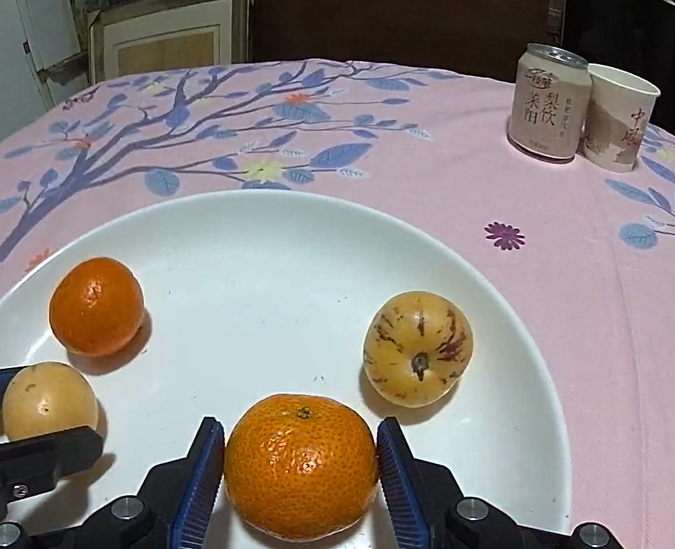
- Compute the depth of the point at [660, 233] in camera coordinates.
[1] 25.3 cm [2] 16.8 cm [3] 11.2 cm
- 1
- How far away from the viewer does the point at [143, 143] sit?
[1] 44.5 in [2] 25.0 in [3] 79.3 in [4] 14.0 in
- 4
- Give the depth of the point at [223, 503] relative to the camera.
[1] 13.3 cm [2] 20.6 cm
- 1
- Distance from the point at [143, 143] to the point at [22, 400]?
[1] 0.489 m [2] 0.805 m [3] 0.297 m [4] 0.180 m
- 3
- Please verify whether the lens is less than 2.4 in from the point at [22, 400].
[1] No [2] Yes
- 1
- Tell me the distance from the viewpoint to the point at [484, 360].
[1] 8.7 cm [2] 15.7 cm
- 2
